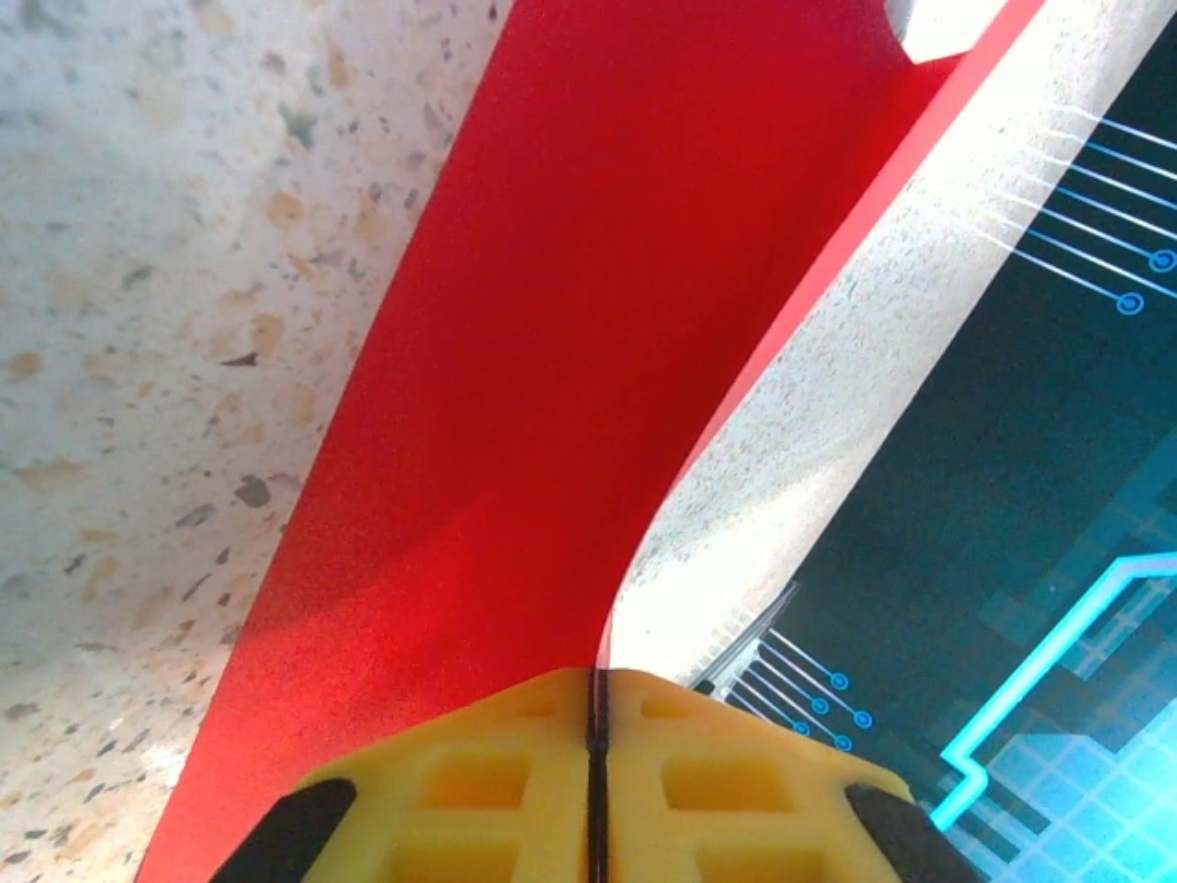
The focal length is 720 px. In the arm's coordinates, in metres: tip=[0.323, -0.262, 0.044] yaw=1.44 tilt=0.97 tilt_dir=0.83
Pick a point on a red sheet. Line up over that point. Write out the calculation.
Red sheet: at (659, 164)
Spot straight below the gripper: (446, 571)
Gap right in the picture ≈ 0.047 m
Gap up in the picture ≈ 0.040 m
Picture right, in the arm's axes = (cos(yaw), sin(yaw)) = (cos(1.44), sin(1.44)) = (0.130, 0.991)
Picture up, in the arm's axes = (-sin(yaw), cos(yaw)) = (-0.991, 0.130)
Move = gap right · picture right + gap up · picture up = 0.047 · (0.130, 0.991) + 0.040 · (-0.991, 0.130) = (-0.034, 0.052) m
New position = tip + move = (0.323, -0.262) + (-0.034, 0.052) = (0.289, -0.210) m
Distance to move = √((-0.034)² + 0.052²) = 0.062 m
Lined up before the move (within 0.02 m)? 0.062 ≥ 0.02, so no
